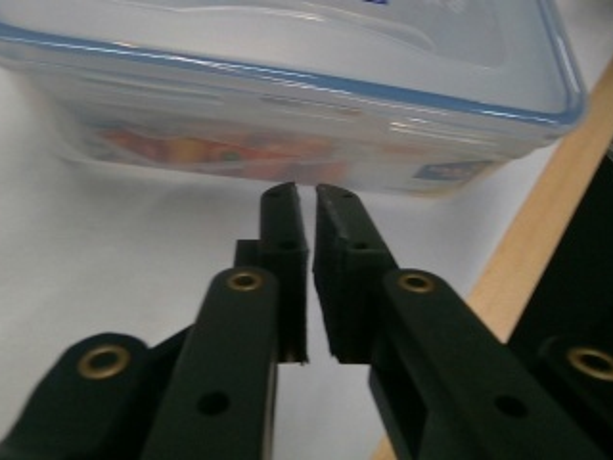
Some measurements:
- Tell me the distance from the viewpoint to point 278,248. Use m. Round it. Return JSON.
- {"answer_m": 0.08}
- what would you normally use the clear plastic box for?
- it's for storing things like food and keeping them sealed.
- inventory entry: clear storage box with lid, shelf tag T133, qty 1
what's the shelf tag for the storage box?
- it's T133
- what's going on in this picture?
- a black two-fingered gripper is reaching toward a clear plastic box with a blue-edged lid on a white surface.
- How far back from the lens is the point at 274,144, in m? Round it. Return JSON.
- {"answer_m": 0.14}
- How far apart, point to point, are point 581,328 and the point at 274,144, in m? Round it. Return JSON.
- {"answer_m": 0.27}
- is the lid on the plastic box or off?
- it's on
